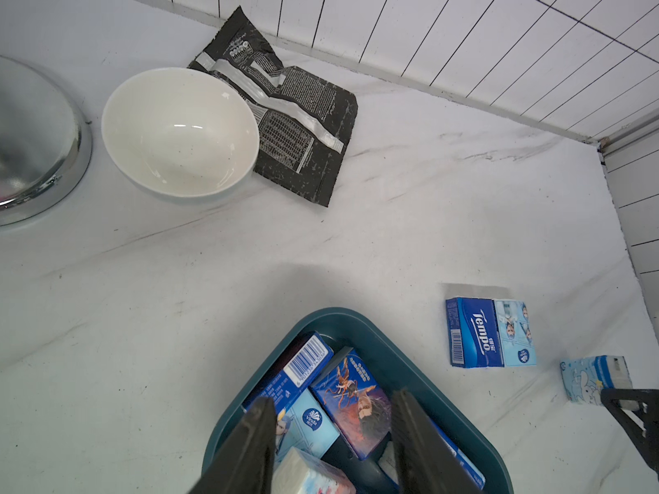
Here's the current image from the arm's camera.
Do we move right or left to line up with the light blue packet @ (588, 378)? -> right
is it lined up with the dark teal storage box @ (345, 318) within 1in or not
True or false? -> False
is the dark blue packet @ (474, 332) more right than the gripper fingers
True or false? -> True
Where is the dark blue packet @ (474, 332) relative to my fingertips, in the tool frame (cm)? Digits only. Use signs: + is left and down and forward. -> -16.5, 13.2, 17.6
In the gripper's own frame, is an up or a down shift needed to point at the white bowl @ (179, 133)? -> up
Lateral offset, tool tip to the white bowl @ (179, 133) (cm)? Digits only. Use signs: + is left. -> 14.4
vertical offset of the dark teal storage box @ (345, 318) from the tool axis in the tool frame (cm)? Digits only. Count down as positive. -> 6.8
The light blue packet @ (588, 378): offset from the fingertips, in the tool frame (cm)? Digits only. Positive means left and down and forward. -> -32.1, 19.9, 17.3
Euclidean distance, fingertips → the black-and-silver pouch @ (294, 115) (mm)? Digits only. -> 292
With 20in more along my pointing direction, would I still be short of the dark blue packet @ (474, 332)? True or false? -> False
